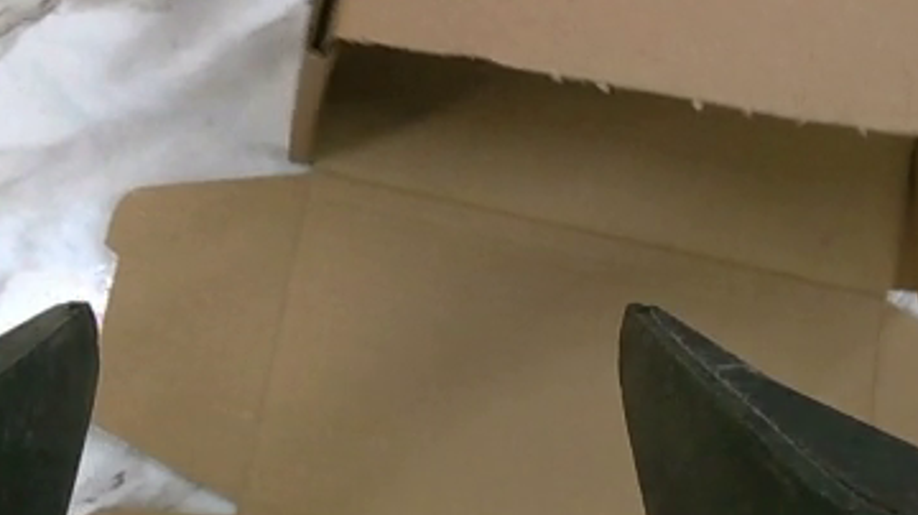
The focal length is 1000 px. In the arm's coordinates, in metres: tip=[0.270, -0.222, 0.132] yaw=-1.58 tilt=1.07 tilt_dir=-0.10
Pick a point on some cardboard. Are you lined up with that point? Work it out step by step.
Cardboard: at (677, 24)
Where the gripper would land, going straight down: (300, 357)
Gap right in the picture ≈ 0.061 m
Gap up in the picture ≈ 0.058 m
Picture right, in the arm's axes = (cos(yaw), sin(yaw)) = (cos(-1.58), sin(-1.58)) = (-0.009, -1.000)
Picture up, in the arm's axes = (-sin(yaw), cos(yaw)) = (1.000, -0.009)
Move = gap right * picture right + gap up * picture up = 0.061 * (-0.009, -1.000) + 0.058 * (1.000, -0.009) = (0.057, -0.062) m
Target = tip + move = (0.270, -0.222) + (0.057, -0.062) = (0.327, -0.284) m
Distance to move = sqrt(0.057^2 + (-0.062)^2) = 0.084 m
Lined up (within 0.02 m)? 0.084 >= 0.02, so no
